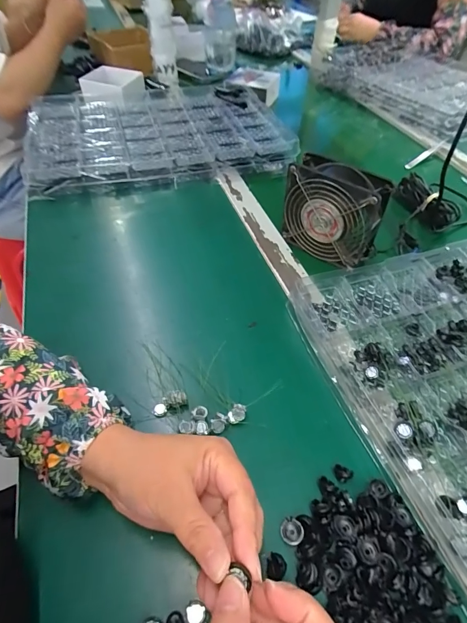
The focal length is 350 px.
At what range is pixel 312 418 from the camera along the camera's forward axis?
0.325m

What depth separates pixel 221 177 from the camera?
60.9 centimetres

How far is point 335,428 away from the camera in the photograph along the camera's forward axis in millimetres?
321

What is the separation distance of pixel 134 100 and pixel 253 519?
2.765 ft

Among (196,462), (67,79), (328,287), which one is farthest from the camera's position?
(67,79)

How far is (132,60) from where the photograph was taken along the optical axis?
1008 mm

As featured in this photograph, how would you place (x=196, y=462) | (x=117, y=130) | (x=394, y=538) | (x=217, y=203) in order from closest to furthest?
(x=196, y=462) < (x=394, y=538) < (x=217, y=203) < (x=117, y=130)

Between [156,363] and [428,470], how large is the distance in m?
0.265

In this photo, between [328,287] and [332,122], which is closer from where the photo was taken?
[328,287]

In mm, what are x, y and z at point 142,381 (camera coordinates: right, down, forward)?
(-92, 70, 356)

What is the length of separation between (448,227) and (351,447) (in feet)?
1.407

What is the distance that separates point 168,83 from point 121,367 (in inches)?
33.73

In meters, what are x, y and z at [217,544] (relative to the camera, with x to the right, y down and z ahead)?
(-0.009, 0.123, 0.186)

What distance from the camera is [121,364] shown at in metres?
0.372

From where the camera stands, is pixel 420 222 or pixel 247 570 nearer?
pixel 247 570

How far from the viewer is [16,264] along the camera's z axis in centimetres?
112.7

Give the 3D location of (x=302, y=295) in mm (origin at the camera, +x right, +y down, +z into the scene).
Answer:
(78, -17, 396)

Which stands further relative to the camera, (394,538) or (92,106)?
(92,106)

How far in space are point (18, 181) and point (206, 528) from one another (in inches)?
39.50

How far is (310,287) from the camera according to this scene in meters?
0.409

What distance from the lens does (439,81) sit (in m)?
0.866

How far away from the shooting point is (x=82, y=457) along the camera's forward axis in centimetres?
24.4

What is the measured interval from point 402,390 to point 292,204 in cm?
27.0
